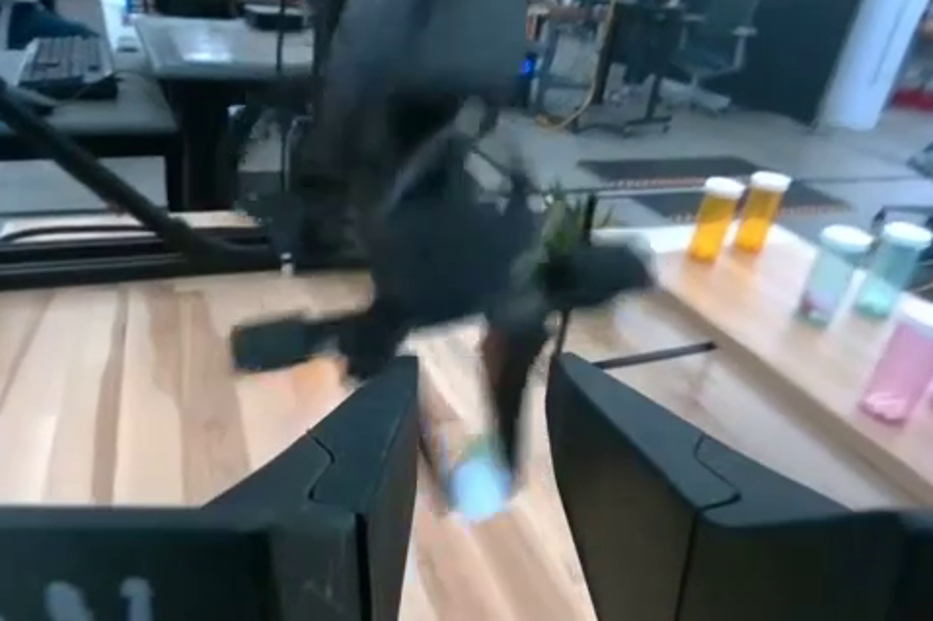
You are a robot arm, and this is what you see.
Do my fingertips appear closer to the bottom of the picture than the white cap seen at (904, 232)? Yes.
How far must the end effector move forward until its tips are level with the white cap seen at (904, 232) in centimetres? 30.4 centimeters.
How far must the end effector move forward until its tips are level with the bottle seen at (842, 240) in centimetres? 29.1 centimeters.
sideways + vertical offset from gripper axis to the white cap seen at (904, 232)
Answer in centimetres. Right 31.0 centimeters, down 6.5 centimeters.
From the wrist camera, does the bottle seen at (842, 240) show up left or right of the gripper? Right.
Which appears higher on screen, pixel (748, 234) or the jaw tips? Pixel (748, 234).
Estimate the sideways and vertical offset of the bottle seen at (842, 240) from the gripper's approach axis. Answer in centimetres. Right 26.0 centimeters, down 6.6 centimeters.
